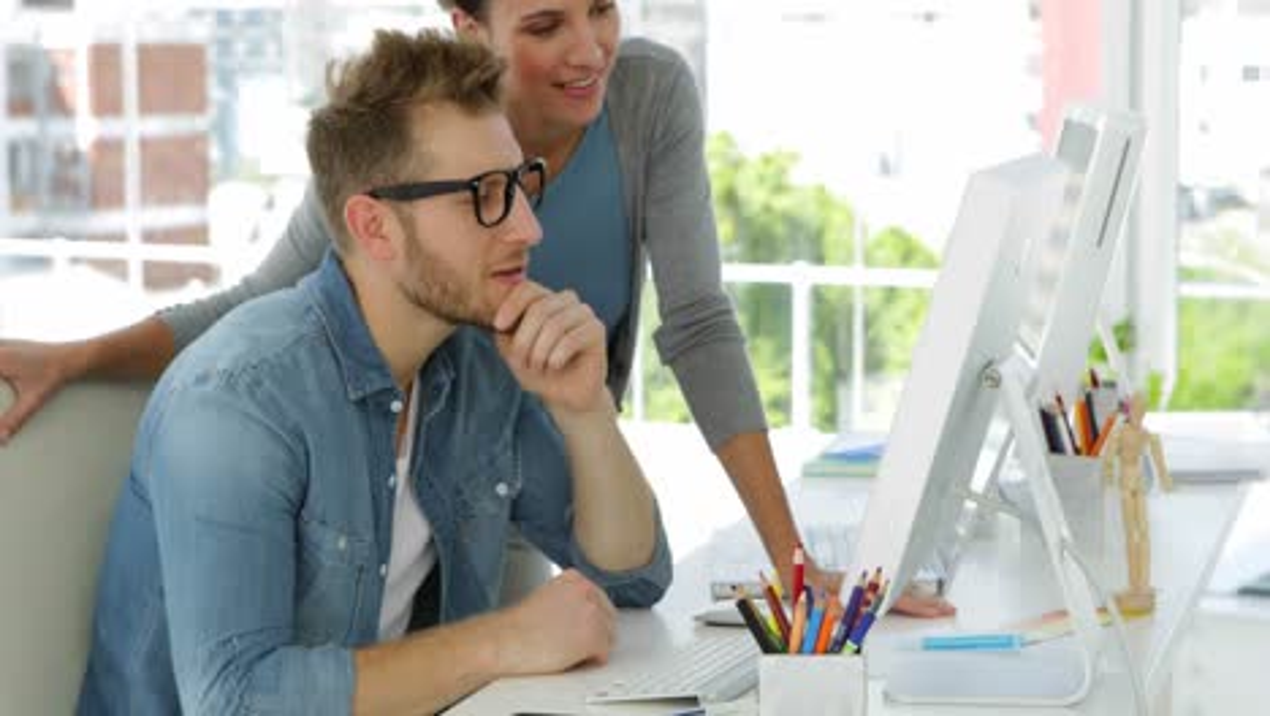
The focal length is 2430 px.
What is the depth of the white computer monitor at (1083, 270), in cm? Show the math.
Opposite edges: (1098, 107), (1046, 400)
Real size: about 29.5 cm
Size in pixels = sqrt((1098 - 1046)^2 + (400 - 107)^2) = 298 px
Distance = focal length * real size / size in pixels = 2430 * 29.5 / 298 = 240.6 cm
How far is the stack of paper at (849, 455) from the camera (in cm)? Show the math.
Opposite edges: (804, 465), (879, 464)
Real size: about 9.3 cm
Size in pixels = sqrt((879 - 804)^2 + (465 - 464)^2) = 75 px
Distance = focal length * real size / size in pixels = 2430 * 9.3 / 75 = 301.3 cm
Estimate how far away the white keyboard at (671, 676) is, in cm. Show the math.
Opposite edges: (588, 695), (757, 676)
Real size: about 13.8 cm
Size in pixels = sqrt((757 - 588)^2 + (695 - 676)^2) = 170 px
Distance = focal length * real size / size in pixels = 2430 * 13.8 / 170 = 197.3 cm
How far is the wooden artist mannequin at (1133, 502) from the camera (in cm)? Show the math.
Opposite edges: (1129, 397), (1149, 614)
Real size: about 19.7 cm
Size in pixels = sqrt((1149 - 1129)^2 + (614 - 397)^2) = 218 px
Distance = focal length * real size / size in pixels = 2430 * 19.7 / 218 = 219.6 cm
